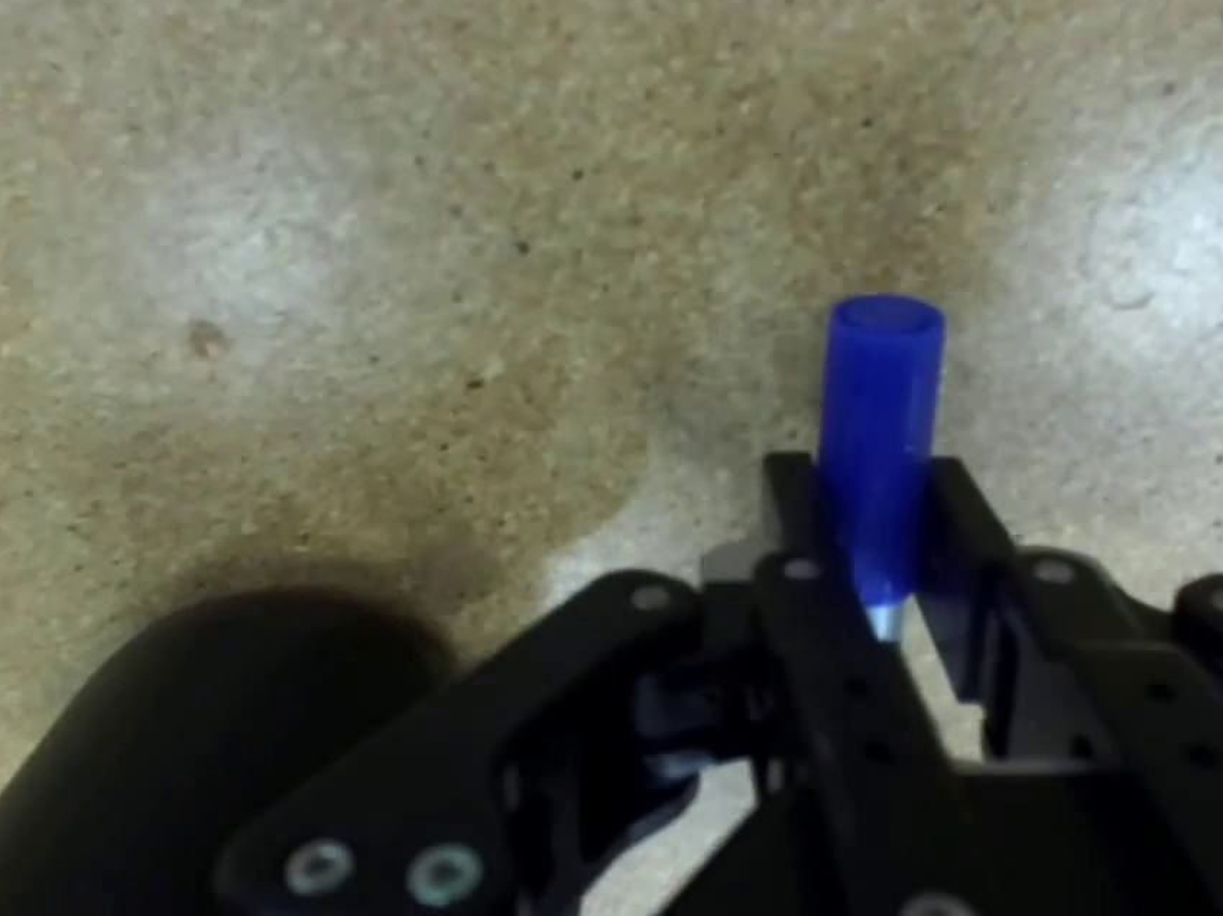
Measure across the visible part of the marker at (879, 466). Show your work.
Actual size ≈ 1.6 cm
Edges: (817, 460), (927, 471)
Apparent size = √((927 − 817)² + (471 − 460)²) = 111 px
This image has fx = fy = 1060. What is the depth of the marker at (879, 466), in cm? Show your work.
Depth = focal length × actual size / apparent size = 1060 × 1.6 / 111 = 15.3 cm
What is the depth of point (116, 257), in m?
0.17
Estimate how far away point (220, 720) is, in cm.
16.5
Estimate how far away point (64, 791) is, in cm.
15.3
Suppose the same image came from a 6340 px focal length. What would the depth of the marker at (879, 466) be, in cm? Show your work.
Depth = focal length × actual size / apparent size = 6340 × 1.6 / 111 = 91.4 cm
